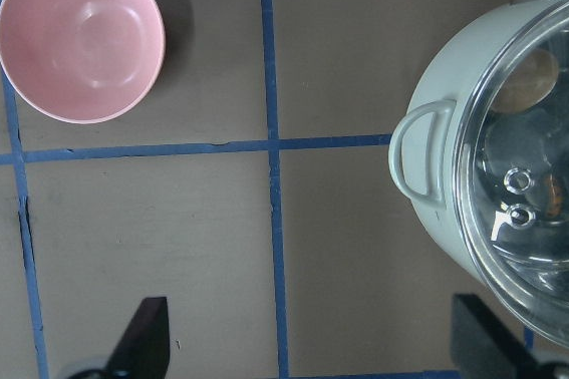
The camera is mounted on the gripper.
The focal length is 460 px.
Q: Estimate how much forward motion is left before the fingertips draw even with the lid at <521, 177>. Give it in inches.
A: 9.0 inches.
Q: To grab the pot at <490, 150>, do I steer left or right?
A: Right.
Q: In the wrist camera image, does the gripper need to move up or down to point straight at the pink bowl at <81, 35>?
A: Up.
Q: For the pot at <490, 150>, give the up-or-down offset from the gripper's boresight in the wrist image. Give it in inches.
A: Up 0.9 inches.
Q: how far left-right is the pink bowl at <81, 35> relative to the hand
Give it in inches.
A: Left 7.1 inches.
Q: Relative to the hand, does the lid at <521, 177> fall on the left or right?
A: Right.
